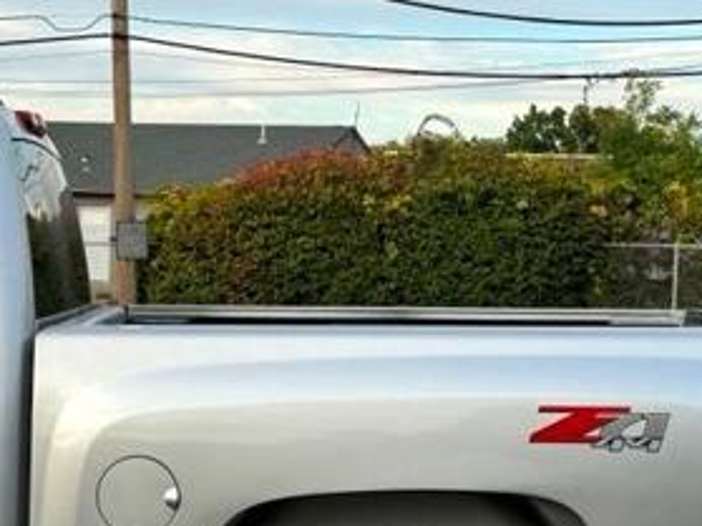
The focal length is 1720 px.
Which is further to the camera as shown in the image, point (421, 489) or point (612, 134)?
point (612, 134)

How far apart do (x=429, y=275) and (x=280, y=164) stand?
3029 millimetres

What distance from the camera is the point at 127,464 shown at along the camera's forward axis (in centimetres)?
402

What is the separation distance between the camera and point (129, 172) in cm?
2614

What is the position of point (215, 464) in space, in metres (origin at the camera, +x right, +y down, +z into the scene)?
(-0.32, 0.47, 4.02)

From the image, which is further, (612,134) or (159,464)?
(612,134)

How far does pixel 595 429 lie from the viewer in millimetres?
4043

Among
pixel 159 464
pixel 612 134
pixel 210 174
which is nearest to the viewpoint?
pixel 159 464

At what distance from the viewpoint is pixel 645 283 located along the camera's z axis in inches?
982

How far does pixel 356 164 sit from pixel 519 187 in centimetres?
250

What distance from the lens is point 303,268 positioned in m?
25.2

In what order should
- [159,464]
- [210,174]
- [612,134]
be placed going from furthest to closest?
[210,174], [612,134], [159,464]

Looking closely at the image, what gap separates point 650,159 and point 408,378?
42009mm

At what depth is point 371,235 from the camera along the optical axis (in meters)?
25.0

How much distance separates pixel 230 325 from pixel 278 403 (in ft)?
1.49

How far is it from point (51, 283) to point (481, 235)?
65.5ft

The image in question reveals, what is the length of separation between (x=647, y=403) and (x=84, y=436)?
1.33 m

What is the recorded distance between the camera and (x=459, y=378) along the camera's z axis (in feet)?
13.4

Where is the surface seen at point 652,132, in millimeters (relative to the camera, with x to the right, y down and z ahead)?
(8190, -3528, 47692)

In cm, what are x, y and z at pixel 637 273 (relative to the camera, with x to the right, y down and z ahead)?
(410, 16, 2497)

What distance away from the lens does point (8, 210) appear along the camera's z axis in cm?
428

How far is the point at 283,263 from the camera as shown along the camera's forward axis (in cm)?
2531
